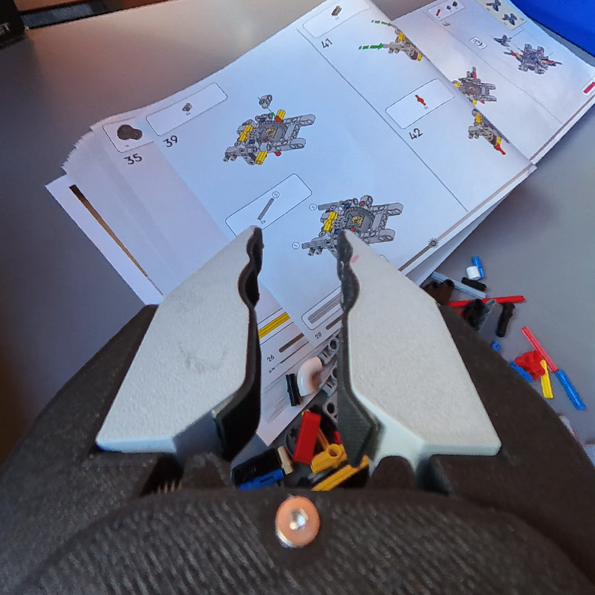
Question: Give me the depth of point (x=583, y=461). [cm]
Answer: 6.3 cm

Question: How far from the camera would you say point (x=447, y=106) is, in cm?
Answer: 24.5 cm

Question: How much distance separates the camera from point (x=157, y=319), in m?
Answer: 0.091 m

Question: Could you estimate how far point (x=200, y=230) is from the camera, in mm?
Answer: 218 mm

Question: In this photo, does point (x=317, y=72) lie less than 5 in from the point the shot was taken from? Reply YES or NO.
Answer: NO

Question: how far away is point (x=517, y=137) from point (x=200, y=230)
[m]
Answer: 0.287 m

